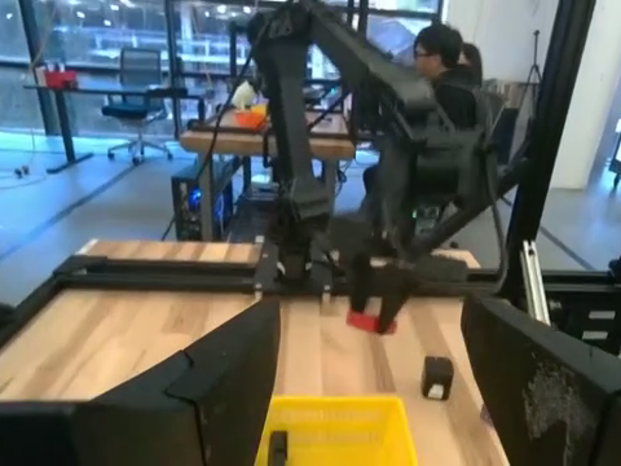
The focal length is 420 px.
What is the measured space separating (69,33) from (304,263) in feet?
14.758

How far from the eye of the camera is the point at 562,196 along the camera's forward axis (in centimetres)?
380.5

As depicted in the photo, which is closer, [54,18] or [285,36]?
[285,36]

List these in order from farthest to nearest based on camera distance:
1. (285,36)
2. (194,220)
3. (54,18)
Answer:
(54,18)
(194,220)
(285,36)

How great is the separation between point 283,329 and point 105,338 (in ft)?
0.772

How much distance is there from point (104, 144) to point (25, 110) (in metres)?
0.785

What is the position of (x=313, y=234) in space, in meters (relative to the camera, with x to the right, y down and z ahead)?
(0.006, 0.003, 0.636)

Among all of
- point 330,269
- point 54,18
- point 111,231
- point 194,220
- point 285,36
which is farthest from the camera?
point 54,18

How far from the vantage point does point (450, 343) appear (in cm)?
57.2

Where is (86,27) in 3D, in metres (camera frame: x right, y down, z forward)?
(-2.094, -1.918, 4.045)

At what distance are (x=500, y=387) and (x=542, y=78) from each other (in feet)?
1.991

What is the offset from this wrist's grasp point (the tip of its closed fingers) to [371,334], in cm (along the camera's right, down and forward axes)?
(7.1, 12.5, 48.3)

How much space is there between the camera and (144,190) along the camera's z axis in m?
3.703

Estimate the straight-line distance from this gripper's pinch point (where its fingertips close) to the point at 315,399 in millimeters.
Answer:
322

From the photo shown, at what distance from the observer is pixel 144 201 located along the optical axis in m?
3.464

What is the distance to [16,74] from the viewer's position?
435.1 cm

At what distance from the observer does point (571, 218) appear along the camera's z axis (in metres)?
3.262

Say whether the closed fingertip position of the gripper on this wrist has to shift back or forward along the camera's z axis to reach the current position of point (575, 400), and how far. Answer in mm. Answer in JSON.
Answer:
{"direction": "back", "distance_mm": 48}

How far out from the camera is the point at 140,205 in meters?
3.400

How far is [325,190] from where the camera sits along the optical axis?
2.103 ft

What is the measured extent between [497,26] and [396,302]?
379.7 centimetres

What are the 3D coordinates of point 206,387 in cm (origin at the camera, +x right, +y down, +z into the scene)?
(-1.5, 2.3, 6.2)

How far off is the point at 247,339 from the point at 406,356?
0.510 m

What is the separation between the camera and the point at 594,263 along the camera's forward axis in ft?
8.291

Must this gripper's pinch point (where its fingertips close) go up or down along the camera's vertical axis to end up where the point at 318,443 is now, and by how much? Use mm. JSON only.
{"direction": "down", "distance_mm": 188}

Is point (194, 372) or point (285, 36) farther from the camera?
point (285, 36)

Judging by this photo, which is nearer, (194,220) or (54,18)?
(194,220)
